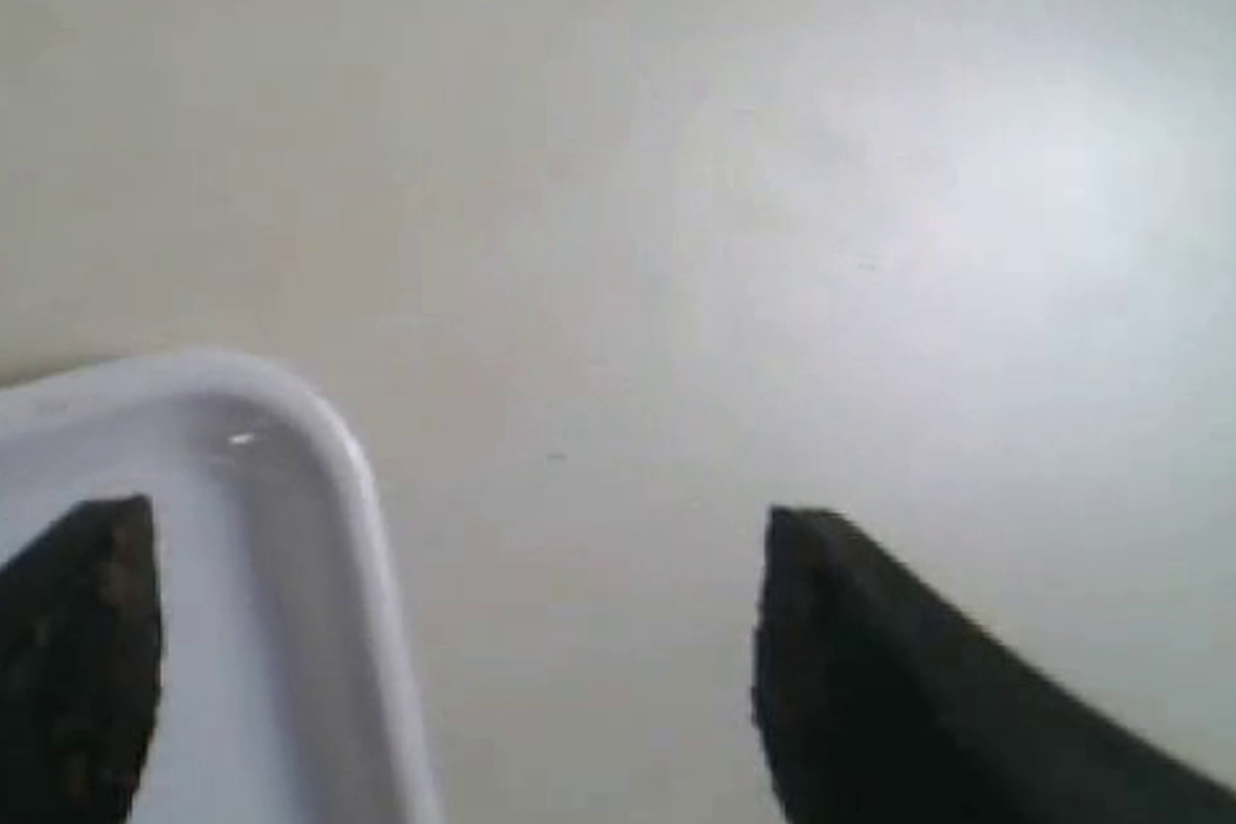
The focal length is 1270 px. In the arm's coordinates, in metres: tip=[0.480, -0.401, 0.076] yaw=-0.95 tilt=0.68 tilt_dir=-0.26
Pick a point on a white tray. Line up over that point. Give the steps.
White tray: at (288, 812)
Spot straight below the gripper: (162, 491)
Offset right in the image ≈ 0.021 m
Offset up in the image ≈ -0.052 m
Image right, in the arm's axes = (cos(yaw), sin(yaw)) = (cos(-0.95), sin(-0.95)) = (0.582, -0.813)
Image up, in the arm's axes = (-sin(yaw), cos(yaw)) = (0.813, 0.582)
Move = offset right × image right + offset up × image up = 0.021 × (0.582, -0.813) + (-0.052) × (0.813, 0.582) = (-0.030, -0.047) m
Target = tip + move = (0.480, -0.401) + (-0.030, -0.047) = (0.450, -0.448) m
Length of the move = √((-0.030)² + (-0.047)²) = 0.056 m
Already lined up (within 0.02 m)? 0.056 ≥ 0.02, so no
